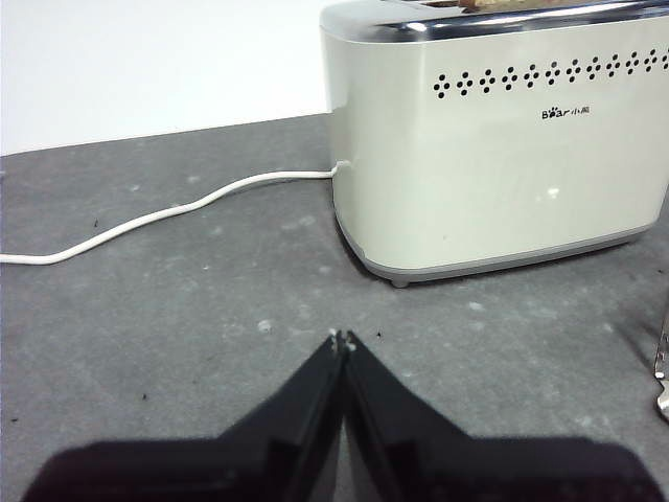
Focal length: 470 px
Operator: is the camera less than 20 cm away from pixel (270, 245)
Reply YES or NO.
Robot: NO
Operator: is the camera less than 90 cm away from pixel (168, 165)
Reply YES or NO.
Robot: YES
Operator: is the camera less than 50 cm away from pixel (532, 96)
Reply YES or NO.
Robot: YES
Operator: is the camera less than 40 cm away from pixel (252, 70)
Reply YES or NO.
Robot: NO
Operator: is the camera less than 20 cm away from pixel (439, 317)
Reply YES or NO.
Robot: NO
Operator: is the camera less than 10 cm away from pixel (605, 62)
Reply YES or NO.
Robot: NO
